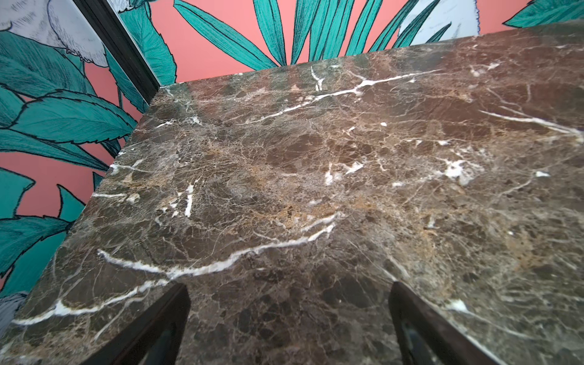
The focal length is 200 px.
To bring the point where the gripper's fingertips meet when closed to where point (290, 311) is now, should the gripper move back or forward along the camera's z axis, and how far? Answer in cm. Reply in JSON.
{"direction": "forward", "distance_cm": 5.3}

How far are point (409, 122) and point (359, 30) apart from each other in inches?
8.49

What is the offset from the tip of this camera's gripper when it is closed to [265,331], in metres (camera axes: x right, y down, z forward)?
(-0.013, 0.050, 0.048)

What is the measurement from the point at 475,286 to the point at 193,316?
0.658 ft

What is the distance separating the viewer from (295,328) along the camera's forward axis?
141 mm

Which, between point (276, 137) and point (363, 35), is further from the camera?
point (363, 35)

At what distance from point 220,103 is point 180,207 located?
17.3 cm

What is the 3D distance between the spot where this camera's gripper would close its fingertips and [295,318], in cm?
6.6

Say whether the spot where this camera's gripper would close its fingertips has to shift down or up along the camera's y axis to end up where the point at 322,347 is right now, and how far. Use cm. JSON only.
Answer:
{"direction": "down", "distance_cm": 5.3}

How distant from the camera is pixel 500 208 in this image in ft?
0.544

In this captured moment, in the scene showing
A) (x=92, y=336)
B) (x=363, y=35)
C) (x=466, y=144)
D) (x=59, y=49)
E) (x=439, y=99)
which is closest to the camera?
(x=92, y=336)

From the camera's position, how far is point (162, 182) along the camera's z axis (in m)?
0.240

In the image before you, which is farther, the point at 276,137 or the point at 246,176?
the point at 276,137

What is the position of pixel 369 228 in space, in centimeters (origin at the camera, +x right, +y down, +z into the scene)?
(7.1, 4.2, 17.3)

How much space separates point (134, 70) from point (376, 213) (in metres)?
0.459

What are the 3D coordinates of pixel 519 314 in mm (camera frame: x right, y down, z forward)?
(146, 81, 128)

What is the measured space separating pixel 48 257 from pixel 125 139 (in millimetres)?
196

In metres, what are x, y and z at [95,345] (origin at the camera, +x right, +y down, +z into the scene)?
(-0.142, 0.119, 0.153)

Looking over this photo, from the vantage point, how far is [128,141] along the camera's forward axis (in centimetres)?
29.8

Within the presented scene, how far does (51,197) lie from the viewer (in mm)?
252

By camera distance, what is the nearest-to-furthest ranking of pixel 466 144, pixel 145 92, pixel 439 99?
pixel 466 144 → pixel 439 99 → pixel 145 92

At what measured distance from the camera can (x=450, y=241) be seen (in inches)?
6.20

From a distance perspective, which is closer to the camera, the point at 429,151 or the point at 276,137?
the point at 429,151

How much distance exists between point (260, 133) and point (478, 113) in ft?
0.824

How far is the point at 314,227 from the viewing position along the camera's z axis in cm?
18.1

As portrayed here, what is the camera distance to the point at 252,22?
0.345 m

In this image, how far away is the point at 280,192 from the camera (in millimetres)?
208
